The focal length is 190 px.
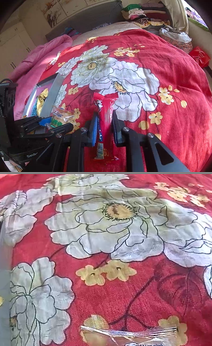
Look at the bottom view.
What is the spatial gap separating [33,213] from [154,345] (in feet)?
0.76

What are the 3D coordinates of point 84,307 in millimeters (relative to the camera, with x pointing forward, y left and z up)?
(140, 16, -35)

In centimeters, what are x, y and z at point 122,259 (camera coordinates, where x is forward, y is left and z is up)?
(17.0, -1.5, 0.0)

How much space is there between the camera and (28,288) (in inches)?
6.42

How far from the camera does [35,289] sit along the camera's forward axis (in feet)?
0.53

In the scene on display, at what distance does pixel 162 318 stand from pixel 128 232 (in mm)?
102

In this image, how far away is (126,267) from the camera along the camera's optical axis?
162 mm

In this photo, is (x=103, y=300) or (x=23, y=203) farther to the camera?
(x=23, y=203)

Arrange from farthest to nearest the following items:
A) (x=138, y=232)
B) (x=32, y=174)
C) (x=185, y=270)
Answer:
(x=32, y=174), (x=138, y=232), (x=185, y=270)

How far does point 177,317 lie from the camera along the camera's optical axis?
0.415 ft

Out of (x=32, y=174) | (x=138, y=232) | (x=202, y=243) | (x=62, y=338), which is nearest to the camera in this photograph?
(x=62, y=338)

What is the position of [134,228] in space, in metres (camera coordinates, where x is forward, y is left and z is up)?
(0.203, -0.029, 0.034)

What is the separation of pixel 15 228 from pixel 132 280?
174mm

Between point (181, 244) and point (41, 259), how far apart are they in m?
0.14

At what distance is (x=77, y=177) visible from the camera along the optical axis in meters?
0.34

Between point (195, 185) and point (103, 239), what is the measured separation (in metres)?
0.25

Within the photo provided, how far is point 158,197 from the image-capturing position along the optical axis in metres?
0.24

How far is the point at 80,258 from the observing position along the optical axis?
0.586ft

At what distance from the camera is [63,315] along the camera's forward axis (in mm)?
138

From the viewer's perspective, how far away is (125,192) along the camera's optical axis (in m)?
0.27

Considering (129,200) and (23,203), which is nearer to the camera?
(129,200)

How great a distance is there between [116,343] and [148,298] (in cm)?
5.5

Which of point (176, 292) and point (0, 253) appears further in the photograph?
point (0, 253)
